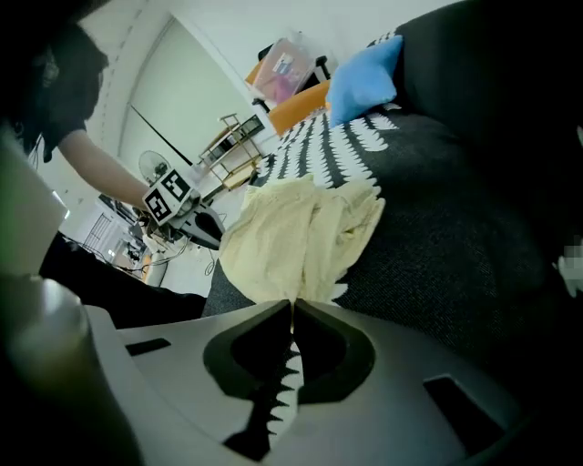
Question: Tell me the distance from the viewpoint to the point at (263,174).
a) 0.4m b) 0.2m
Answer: a)

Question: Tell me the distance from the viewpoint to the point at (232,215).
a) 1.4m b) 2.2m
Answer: a)

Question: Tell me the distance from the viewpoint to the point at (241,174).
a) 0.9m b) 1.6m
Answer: b)

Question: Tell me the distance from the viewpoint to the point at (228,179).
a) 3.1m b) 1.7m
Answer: b)

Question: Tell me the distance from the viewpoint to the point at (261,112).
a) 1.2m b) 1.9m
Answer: a)

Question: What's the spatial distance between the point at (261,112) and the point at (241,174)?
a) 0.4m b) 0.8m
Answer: b)

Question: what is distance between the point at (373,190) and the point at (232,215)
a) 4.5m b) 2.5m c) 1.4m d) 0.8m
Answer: c)

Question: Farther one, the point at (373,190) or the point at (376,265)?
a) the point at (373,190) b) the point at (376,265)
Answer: a)

